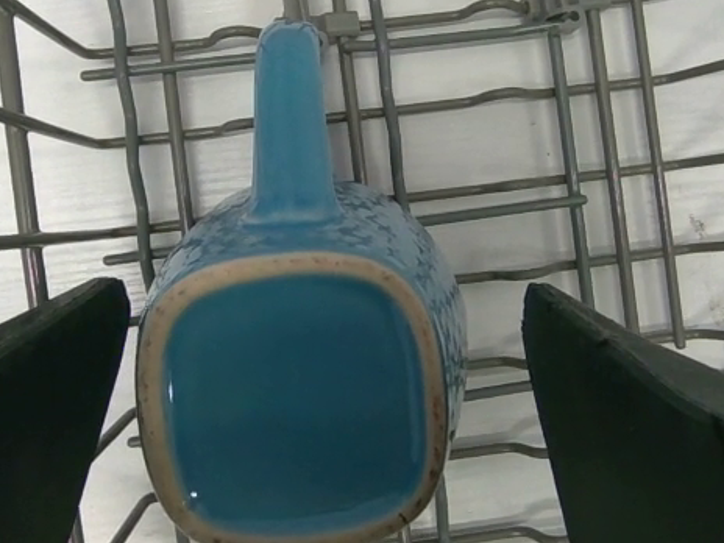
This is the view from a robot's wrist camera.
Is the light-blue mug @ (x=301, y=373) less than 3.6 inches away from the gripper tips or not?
Yes
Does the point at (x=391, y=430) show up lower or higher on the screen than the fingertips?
Lower
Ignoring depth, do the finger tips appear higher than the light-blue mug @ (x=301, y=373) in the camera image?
Yes
